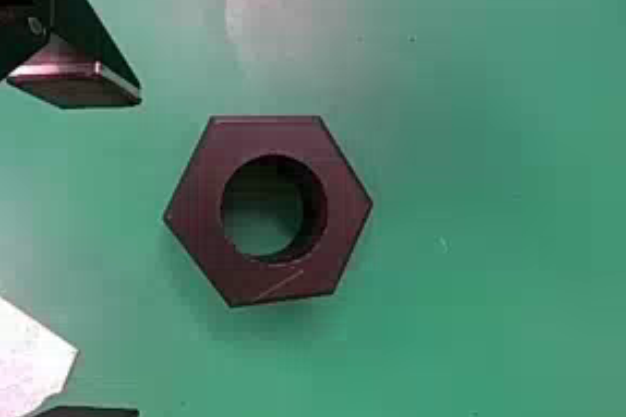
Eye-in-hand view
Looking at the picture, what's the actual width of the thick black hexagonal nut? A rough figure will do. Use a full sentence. From the image, the width of the thick black hexagonal nut is estimated at 84 mm.
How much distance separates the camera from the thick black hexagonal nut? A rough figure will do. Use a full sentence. Seen from the camera, the thick black hexagonal nut lies at a depth of 225 mm.
